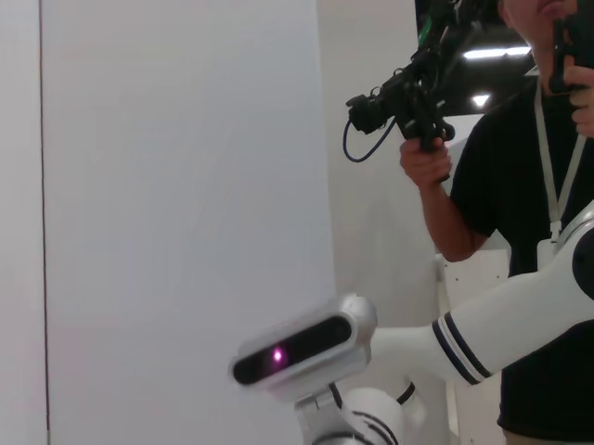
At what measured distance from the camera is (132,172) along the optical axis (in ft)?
2.540

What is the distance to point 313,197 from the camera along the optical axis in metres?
0.790

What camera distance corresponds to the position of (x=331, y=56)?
1.738m

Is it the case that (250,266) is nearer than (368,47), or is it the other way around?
(250,266)

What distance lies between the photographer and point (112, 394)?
752 mm

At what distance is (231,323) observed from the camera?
2.528ft

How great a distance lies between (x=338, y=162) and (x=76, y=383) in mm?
1160

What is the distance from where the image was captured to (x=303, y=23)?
2.635 ft

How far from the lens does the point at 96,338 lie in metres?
0.755

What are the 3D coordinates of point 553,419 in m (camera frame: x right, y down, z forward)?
(0.435, 0.323, 0.944)

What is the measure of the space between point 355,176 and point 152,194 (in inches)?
41.69

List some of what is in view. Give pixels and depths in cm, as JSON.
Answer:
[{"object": "person", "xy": [520, 184], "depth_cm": 95.4}]

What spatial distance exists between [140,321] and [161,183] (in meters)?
0.189

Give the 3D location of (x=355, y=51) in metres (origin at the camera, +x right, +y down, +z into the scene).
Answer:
(0.197, -0.535, 1.745)

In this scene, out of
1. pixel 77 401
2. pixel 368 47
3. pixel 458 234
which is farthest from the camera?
pixel 368 47

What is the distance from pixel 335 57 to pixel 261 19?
3.225 ft

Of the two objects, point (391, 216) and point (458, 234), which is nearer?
point (458, 234)

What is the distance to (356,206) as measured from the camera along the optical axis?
1752 millimetres
